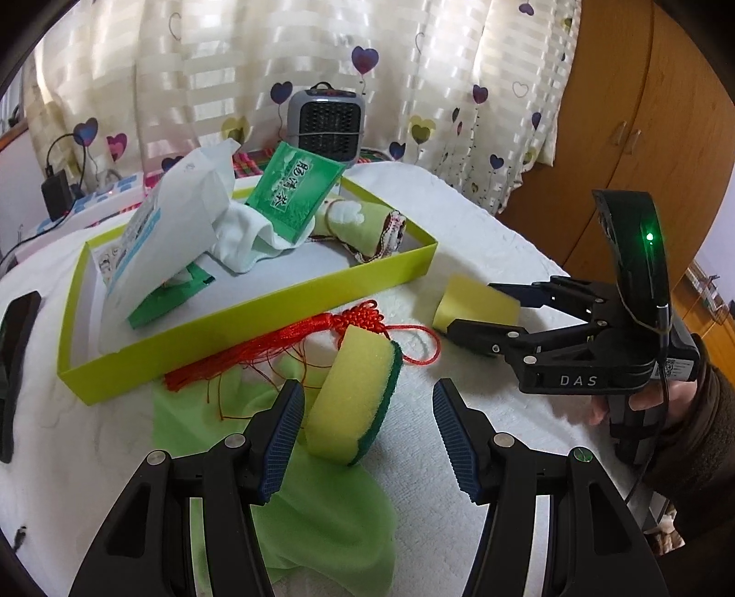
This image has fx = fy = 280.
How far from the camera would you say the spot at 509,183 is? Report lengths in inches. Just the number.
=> 31.3
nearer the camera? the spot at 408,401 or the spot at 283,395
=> spot at 283,395
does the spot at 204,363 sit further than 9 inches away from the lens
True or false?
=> False.
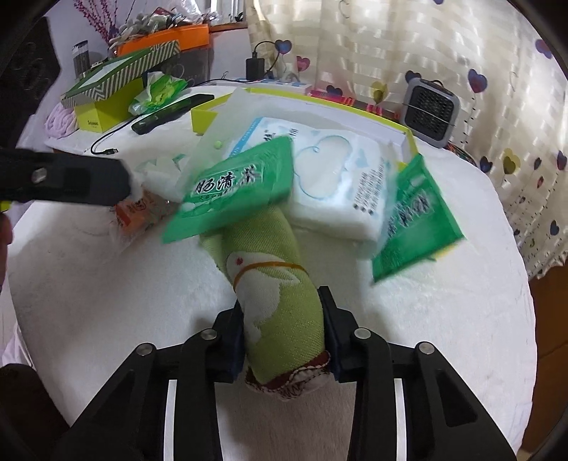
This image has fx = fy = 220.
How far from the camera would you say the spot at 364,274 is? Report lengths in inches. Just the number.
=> 5.8
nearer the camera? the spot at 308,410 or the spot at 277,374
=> spot at 277,374
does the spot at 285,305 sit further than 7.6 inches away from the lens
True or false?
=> False.
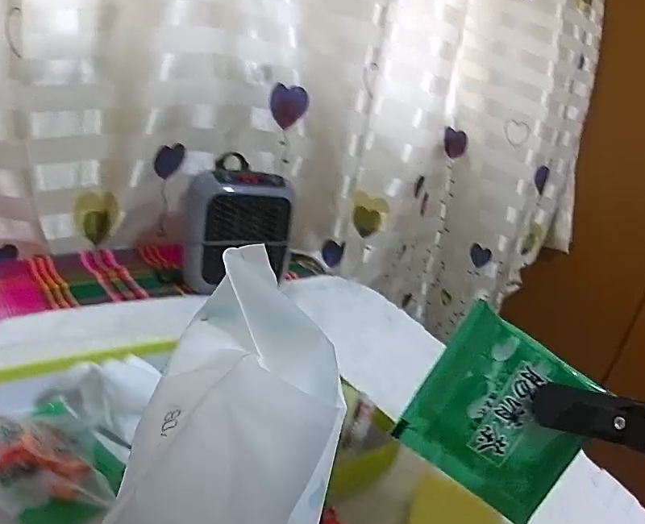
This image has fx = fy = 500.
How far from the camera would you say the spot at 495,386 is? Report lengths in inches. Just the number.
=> 7.8
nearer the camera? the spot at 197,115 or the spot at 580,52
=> spot at 197,115
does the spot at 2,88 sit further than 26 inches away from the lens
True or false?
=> False.
